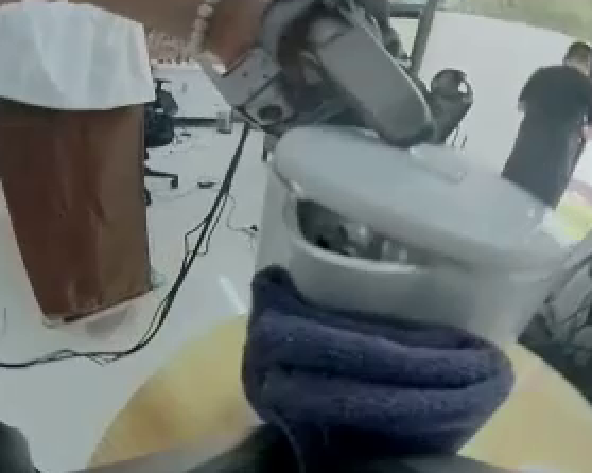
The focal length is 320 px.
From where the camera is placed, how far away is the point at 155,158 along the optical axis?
265.0cm

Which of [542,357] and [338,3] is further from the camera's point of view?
[542,357]

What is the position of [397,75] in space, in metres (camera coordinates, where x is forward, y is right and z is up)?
(0.153, 0.052, 0.084)

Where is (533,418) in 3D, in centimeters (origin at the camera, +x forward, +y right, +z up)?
(28.5, 28.0, -21.0)

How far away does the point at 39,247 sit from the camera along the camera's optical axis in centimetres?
75.1

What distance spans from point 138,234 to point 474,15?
9.996 feet

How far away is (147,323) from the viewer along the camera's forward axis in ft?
3.775

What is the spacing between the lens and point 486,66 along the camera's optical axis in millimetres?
2265

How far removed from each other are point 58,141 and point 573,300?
1366 mm

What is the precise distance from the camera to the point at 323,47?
6.63 inches

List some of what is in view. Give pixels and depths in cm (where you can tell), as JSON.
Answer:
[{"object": "white liner", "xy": [62, 58], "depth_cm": 57.6}, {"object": "bunched cloth", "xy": [370, 357]}]

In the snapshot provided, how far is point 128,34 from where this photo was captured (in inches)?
26.10

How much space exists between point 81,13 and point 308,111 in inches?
28.98

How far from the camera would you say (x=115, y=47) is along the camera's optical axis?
0.654 m

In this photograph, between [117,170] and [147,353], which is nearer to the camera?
[117,170]

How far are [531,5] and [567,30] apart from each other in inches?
14.41

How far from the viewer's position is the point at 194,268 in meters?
1.496
